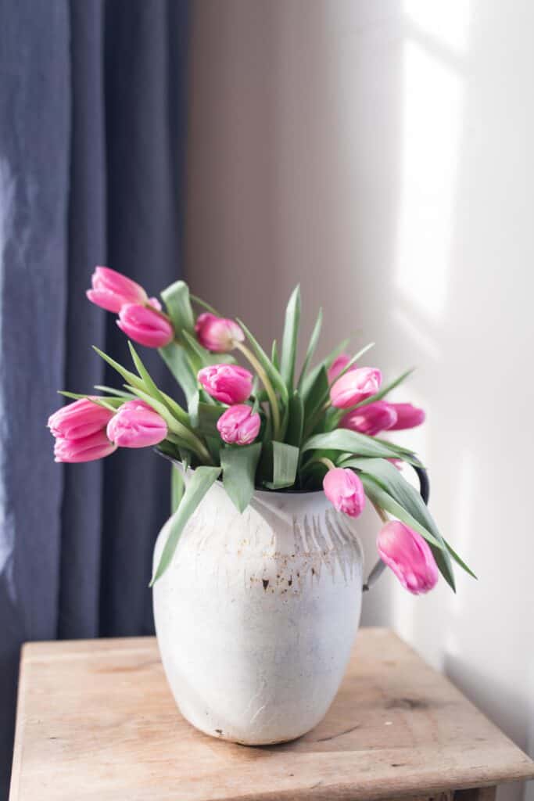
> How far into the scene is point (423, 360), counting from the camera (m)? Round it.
Looks like 1.35m.
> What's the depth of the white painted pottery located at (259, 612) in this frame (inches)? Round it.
42in or so.
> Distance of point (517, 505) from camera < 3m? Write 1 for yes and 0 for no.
1
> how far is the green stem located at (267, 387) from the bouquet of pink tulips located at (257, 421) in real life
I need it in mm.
Around 68mm.
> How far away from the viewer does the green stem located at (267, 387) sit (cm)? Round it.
I'd estimate 111cm.
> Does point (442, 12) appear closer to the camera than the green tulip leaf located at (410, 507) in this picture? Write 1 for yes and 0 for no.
0
